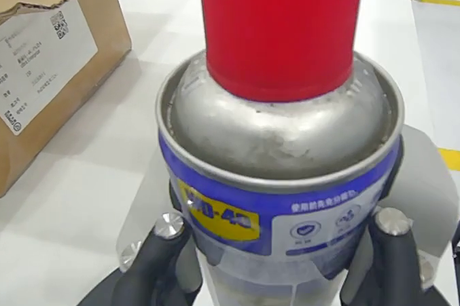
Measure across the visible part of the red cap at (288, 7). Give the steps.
Actual size ≈ 3.2 cm
Edges: (203, 7), (358, 7)
Apparent size = 358 - 203 = 155 px
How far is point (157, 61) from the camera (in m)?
0.38
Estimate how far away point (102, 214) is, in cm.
23.9
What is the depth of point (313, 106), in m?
0.07
